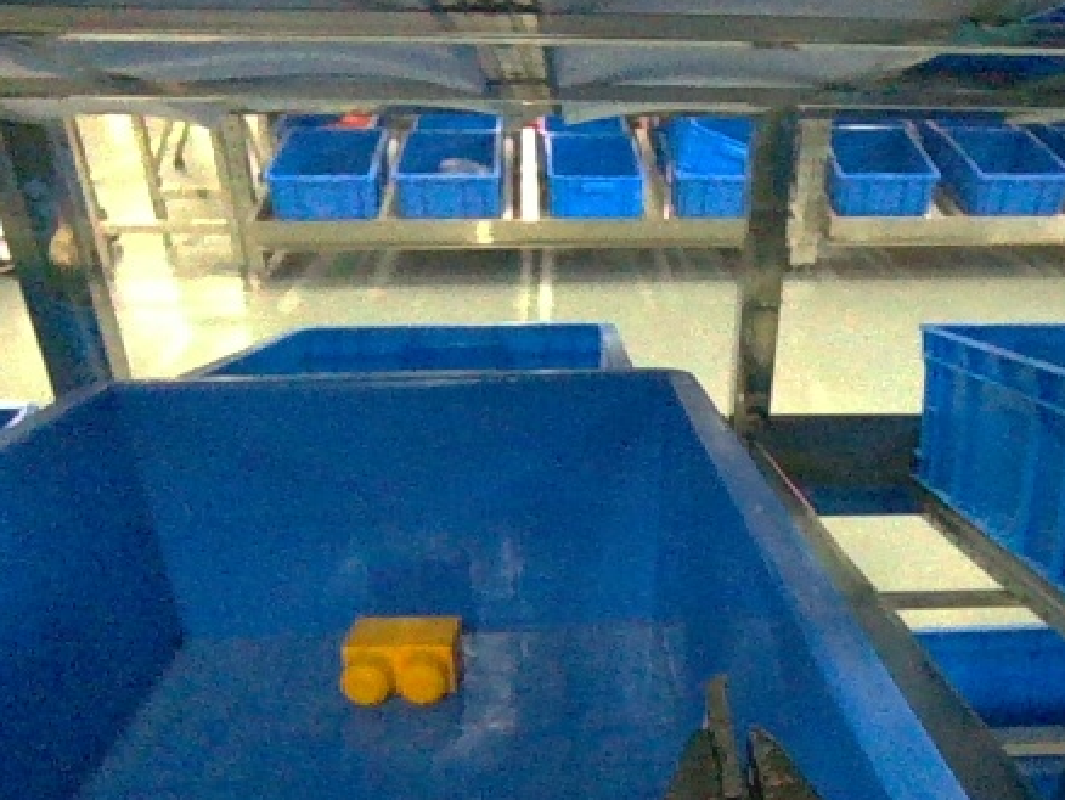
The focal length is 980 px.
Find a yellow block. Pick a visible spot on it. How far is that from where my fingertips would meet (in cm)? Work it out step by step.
Where the fingertips would meet: at (723, 763), depth ≈ 10.0 cm
Yellow block: at (402, 660), depth ≈ 55.6 cm
Forward = object depth - fingertip depth = 55.6 - 10.0 = 45.6 cm
Right of the fingertips ≈ -14.4 cm
Down from the fingertips ≈ 4.4 cm
Distance = √(forward² + right² + down²) = √(45.6² + (-14.4)² + 4.4²) = 48.0 cm
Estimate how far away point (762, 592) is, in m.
0.334
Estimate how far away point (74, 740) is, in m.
0.488
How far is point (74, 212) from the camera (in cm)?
87.6
